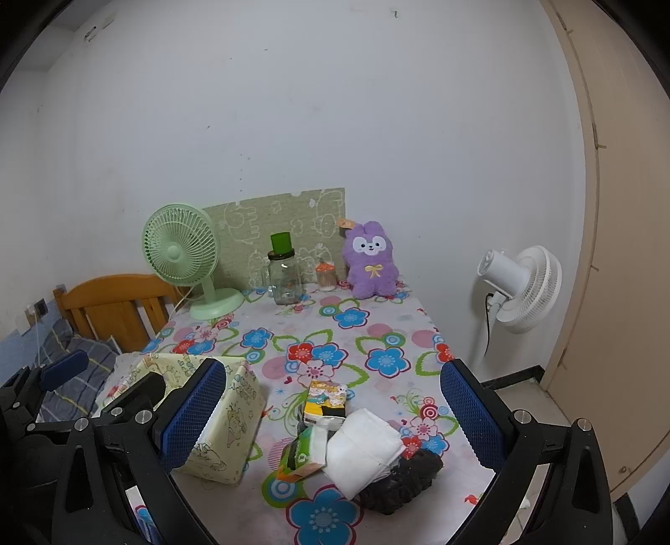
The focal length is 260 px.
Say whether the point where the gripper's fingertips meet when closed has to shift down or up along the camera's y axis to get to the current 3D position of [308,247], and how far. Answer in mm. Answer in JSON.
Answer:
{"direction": "up", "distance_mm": 156}

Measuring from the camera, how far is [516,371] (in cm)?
104.5

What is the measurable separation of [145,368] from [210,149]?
0.631m

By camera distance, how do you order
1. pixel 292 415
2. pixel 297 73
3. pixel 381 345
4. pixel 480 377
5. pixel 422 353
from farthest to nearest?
pixel 480 377 → pixel 297 73 → pixel 381 345 → pixel 422 353 → pixel 292 415

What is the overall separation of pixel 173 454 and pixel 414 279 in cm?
82.9

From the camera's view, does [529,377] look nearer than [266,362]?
No

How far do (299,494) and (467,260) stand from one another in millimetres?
827

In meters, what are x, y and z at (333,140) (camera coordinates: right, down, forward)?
(0.003, -0.414, 0.645)

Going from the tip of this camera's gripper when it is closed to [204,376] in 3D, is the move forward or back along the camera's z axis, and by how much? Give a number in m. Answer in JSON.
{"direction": "back", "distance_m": 0.039}

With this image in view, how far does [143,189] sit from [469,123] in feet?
3.599

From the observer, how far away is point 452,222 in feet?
2.448

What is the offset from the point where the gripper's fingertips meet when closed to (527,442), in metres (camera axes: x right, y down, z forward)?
(0.057, 0.010, -0.079)

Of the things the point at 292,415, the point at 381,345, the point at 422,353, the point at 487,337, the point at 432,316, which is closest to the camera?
the point at 292,415

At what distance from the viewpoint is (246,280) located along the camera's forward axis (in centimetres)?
80.7

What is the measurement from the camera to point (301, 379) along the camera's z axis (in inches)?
16.49

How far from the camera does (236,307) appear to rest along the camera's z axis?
0.701m

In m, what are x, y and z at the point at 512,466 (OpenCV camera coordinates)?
(0.049, 0.049, 0.044)

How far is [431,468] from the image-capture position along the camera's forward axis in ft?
0.726

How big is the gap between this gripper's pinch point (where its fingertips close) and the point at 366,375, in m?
0.311

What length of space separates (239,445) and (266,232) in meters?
0.613

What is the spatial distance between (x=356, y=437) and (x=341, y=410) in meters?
0.053

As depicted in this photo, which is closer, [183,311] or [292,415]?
[292,415]

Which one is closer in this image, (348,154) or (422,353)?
(422,353)

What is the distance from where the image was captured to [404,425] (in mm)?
308

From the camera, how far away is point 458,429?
283mm

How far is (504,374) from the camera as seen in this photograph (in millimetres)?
1042

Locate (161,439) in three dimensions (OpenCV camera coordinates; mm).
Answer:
(-53, 47, 56)
